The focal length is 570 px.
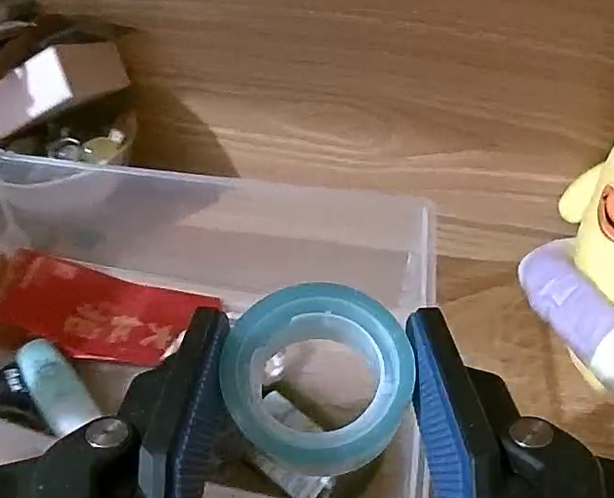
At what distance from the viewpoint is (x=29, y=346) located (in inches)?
10.51

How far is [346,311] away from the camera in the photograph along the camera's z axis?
0.118m

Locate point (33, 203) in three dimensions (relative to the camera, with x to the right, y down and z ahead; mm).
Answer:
(-165, -24, 317)

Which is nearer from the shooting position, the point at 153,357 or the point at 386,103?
the point at 153,357

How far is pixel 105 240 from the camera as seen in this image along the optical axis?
1.059ft

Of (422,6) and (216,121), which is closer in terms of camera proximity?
(422,6)

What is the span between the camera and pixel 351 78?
333 millimetres

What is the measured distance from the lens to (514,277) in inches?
13.18

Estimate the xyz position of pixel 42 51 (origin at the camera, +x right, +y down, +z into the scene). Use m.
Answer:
(-0.162, -0.116, 0.305)

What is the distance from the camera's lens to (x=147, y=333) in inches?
11.34

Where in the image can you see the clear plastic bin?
(420,237)

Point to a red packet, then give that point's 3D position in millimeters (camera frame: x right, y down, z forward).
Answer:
(87, 310), at (-117, 35, 290)

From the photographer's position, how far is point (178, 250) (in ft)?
1.032

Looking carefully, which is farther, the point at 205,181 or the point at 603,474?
the point at 205,181

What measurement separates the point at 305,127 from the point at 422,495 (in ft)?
0.842

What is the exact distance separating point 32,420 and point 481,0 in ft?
1.039

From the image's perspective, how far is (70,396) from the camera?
0.809 feet

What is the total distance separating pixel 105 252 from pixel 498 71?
0.836ft

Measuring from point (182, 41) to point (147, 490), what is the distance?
32.7 centimetres
